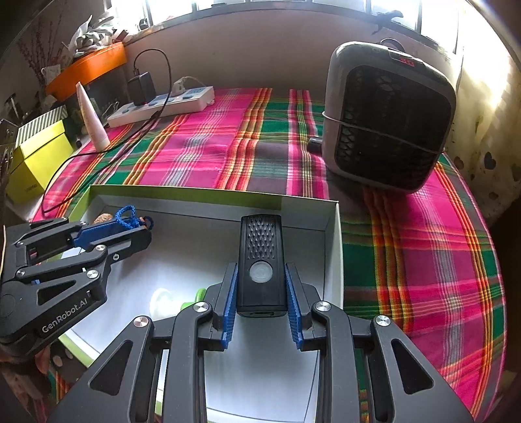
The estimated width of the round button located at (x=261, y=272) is 1.3 cm.
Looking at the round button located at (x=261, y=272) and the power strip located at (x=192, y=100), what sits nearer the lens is the round button.
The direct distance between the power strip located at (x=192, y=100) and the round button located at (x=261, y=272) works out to 31.4 cm.
